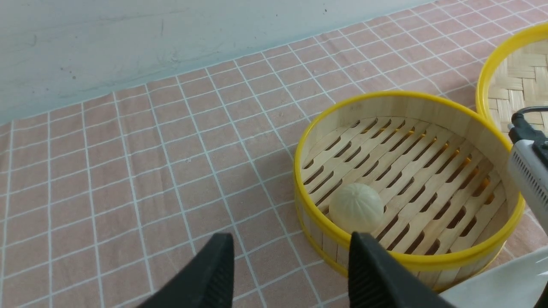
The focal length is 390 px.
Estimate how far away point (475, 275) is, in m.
0.362
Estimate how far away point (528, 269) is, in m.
0.366
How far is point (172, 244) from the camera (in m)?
0.417
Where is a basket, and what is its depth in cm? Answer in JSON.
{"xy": [400, 141], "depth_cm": 47.0}
